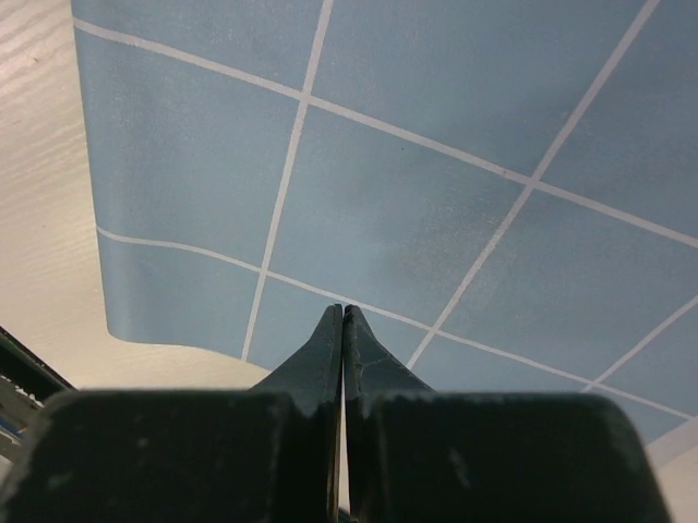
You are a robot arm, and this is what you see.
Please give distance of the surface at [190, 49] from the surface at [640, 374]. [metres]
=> 0.227
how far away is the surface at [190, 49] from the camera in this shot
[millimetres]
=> 137
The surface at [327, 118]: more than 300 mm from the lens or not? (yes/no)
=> no
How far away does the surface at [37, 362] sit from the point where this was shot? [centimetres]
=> 28.2
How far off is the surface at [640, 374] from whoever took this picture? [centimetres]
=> 19.2
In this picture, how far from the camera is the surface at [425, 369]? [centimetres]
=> 21.5
